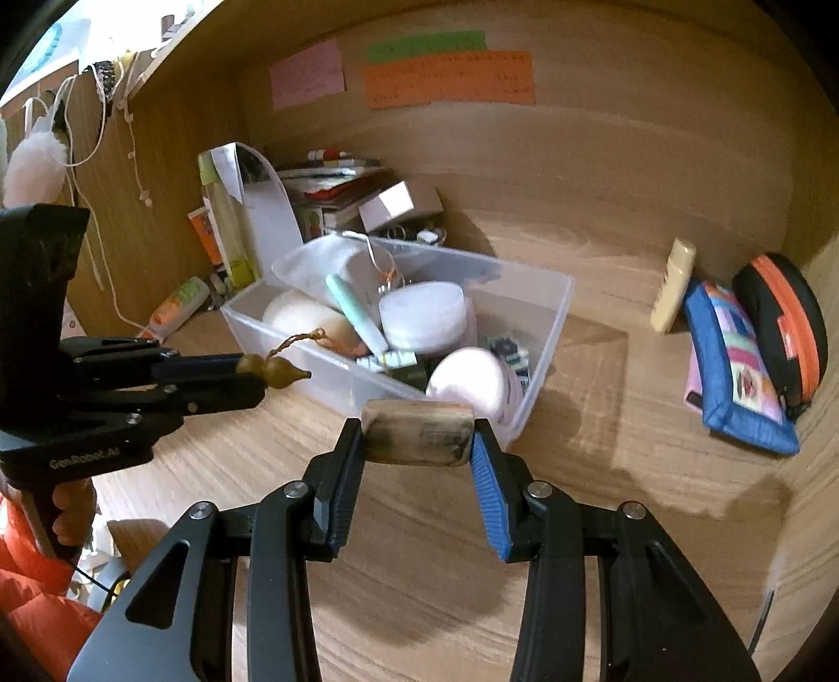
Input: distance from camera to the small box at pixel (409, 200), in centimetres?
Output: Around 31.6 centimetres.
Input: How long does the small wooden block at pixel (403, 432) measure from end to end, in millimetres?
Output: Around 38 millimetres.
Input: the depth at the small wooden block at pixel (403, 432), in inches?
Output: Around 4.3 inches.
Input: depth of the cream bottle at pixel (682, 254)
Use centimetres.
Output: Around 21.6 centimetres.
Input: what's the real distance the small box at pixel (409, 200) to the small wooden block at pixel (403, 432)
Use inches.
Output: Around 10.9 inches.
